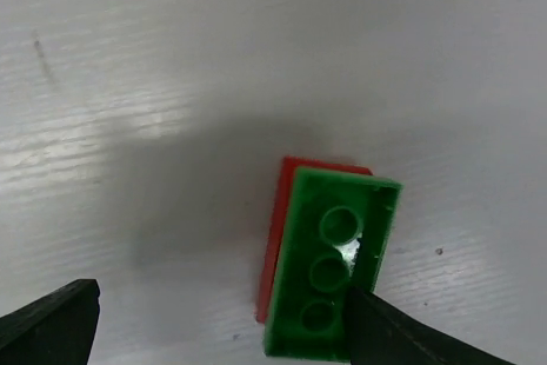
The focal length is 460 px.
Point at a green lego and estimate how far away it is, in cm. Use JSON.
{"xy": [339, 218], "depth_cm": 14.7}
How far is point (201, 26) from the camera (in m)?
0.155
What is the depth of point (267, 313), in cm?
16.5
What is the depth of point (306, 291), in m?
0.155
